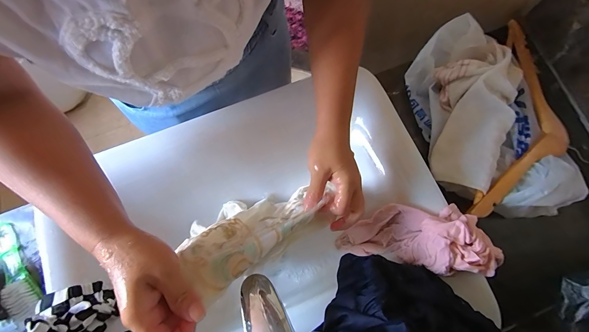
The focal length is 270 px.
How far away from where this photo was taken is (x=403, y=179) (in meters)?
0.408

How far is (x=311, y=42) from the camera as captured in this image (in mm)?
334

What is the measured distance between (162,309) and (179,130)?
361 millimetres

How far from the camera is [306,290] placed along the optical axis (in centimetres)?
47.0

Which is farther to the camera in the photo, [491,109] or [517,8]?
[517,8]

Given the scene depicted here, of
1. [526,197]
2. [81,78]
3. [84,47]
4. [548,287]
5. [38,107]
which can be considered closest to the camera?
[84,47]

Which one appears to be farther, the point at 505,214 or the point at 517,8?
the point at 517,8

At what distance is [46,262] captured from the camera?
38.0 cm

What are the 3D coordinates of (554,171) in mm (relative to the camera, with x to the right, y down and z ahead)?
(406, 8, 425)

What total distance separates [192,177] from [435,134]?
455 mm

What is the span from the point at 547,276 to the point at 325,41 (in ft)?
1.709

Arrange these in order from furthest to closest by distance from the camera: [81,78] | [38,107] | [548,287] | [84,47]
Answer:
[548,287]
[38,107]
[81,78]
[84,47]

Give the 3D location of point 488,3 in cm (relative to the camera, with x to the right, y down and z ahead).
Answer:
(40.5, -33.7, 57.0)

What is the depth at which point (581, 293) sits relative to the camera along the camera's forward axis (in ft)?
1.092

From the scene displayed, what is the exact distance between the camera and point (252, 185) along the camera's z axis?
21.77 inches

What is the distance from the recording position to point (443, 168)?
1.510 feet

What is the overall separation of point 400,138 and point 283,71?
26.5cm

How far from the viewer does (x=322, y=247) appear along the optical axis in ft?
1.582

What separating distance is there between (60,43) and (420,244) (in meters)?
0.415

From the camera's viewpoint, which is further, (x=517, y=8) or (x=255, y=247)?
(x=517, y=8)

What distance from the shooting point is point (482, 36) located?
19.01 inches

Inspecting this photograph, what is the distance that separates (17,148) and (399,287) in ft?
1.302

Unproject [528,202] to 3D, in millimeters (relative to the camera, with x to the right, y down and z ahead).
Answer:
(347, 54, 404)
